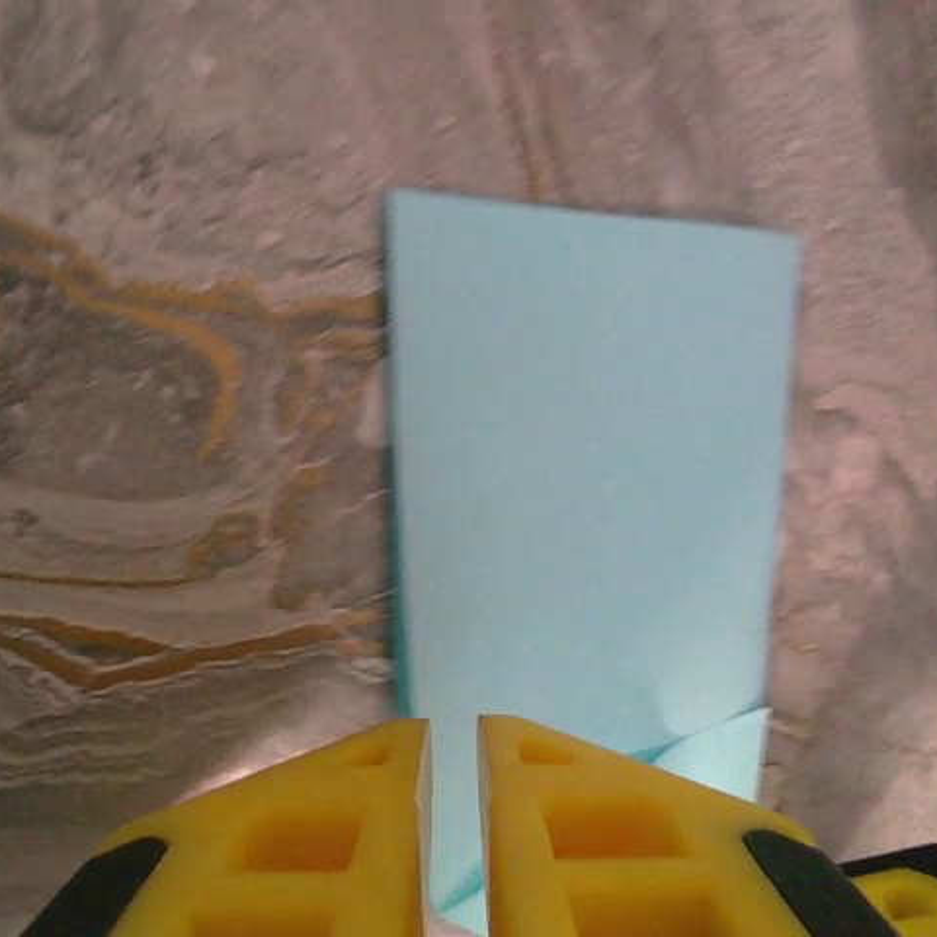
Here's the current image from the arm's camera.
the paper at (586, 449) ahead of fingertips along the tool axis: 1.9 inches
